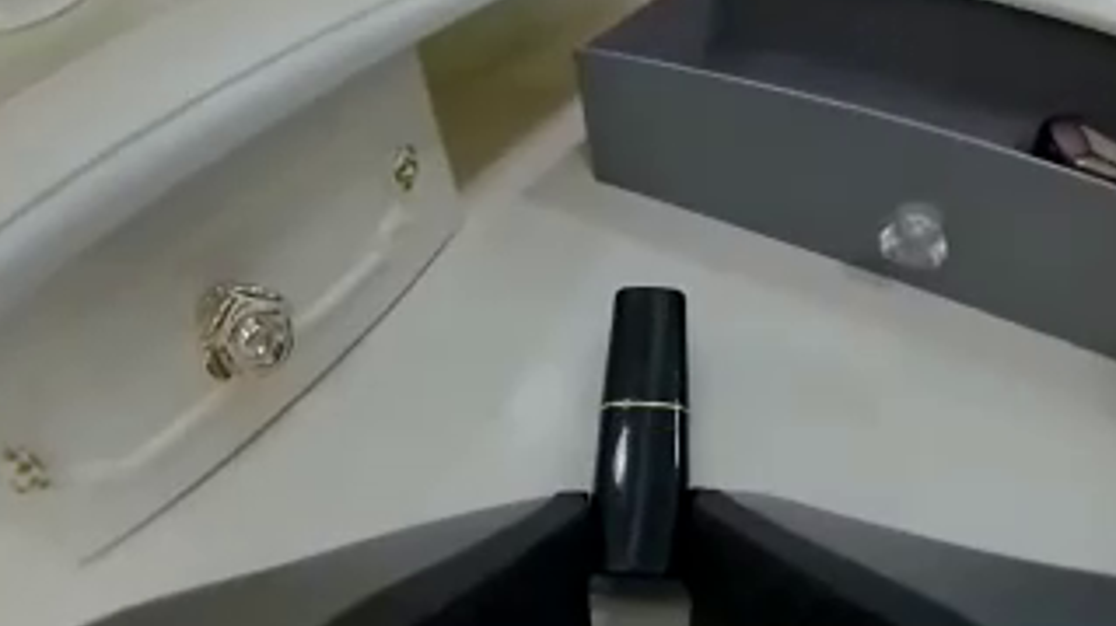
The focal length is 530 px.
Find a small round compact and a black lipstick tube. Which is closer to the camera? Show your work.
Small round compact: at (1086, 152), depth: about 17.4 cm
Black lipstick tube: at (641, 396), depth: about 12.0 cm
Compare the depths: 12.0 < 17.4
Answer: black lipstick tube
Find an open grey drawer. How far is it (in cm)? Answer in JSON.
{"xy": [904, 187], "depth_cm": 14.0}
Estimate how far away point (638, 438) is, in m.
0.115
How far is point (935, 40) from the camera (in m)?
0.217
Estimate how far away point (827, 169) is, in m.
0.151
